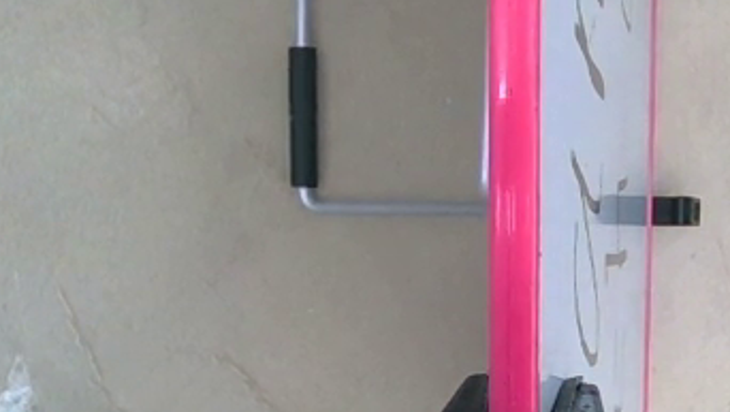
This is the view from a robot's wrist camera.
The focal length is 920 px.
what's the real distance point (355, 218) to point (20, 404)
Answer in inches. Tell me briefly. Roughly 5.2 inches.
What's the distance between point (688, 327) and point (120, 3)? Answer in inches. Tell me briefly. roughly 10.9 inches
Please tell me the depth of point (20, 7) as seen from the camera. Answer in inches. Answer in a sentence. It's roughly 13.4 inches from the lens.
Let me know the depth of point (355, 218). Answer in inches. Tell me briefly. Looks like 14.7 inches.
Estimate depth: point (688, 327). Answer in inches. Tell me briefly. 16.4 inches or so.
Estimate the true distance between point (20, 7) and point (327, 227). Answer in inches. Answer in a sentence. My estimate is 5.0 inches.
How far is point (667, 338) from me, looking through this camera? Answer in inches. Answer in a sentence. It's about 16.3 inches away.
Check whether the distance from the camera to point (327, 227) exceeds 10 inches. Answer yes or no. yes
